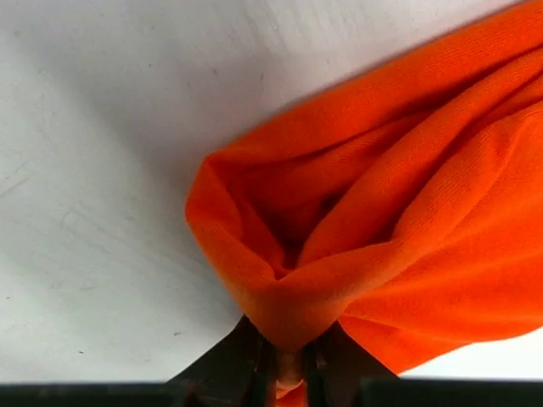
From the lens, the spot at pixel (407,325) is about 15.8 cm away.
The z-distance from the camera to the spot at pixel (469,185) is 11.7 cm.
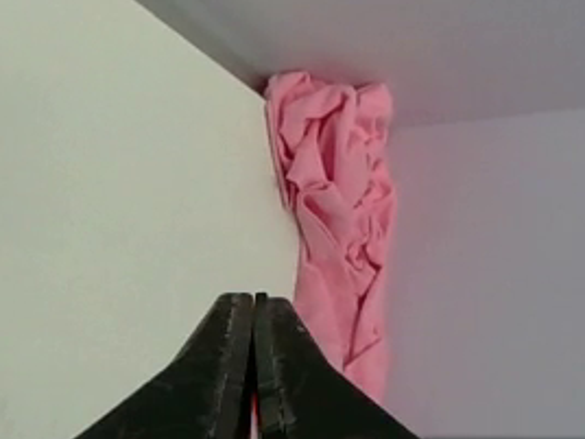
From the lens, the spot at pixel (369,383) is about 62.6 cm away.
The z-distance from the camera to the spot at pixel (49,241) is 42.5 cm.
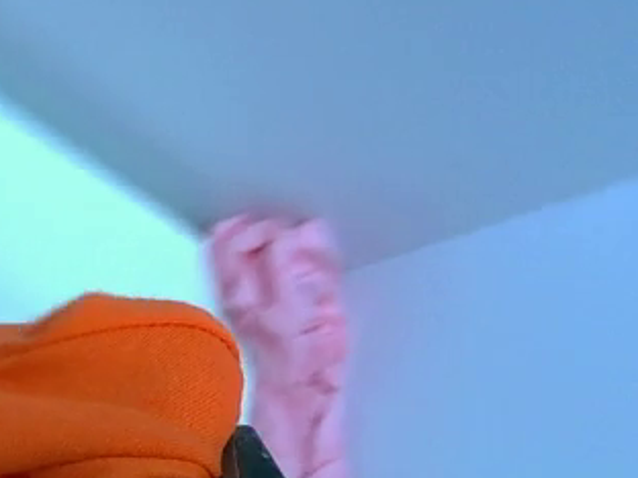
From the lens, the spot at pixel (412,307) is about 66.0 cm away.
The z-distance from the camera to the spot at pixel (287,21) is 47.5 cm.
